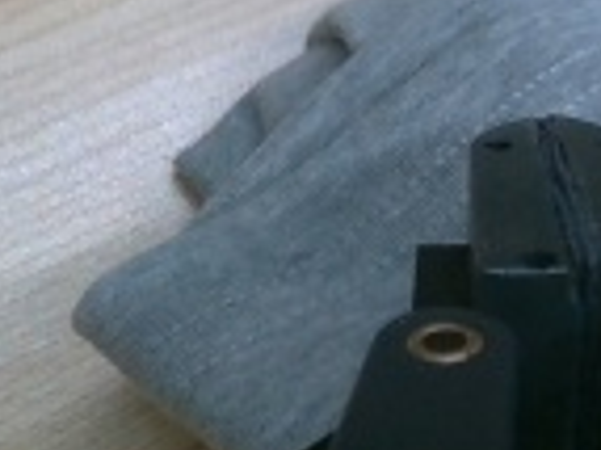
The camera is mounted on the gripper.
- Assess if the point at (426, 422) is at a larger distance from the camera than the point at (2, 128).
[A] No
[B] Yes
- A
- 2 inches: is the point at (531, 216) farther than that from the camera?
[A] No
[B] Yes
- B
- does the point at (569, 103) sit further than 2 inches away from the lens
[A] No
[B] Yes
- B
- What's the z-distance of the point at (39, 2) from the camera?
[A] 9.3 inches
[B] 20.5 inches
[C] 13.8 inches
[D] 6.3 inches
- D
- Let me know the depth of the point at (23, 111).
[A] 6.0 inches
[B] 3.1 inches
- A
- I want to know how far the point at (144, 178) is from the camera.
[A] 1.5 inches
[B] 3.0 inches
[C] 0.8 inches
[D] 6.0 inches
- D
